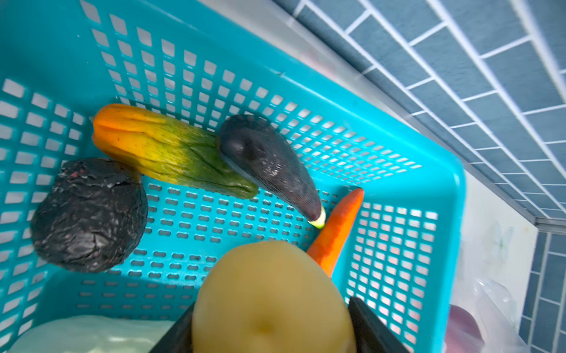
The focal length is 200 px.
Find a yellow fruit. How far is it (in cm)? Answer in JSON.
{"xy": [270, 305], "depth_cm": 6.9}
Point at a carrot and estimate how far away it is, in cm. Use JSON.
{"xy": [325, 250], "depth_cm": 21.8}
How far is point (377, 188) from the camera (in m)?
0.241
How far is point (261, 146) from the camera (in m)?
0.133
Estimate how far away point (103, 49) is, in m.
0.107
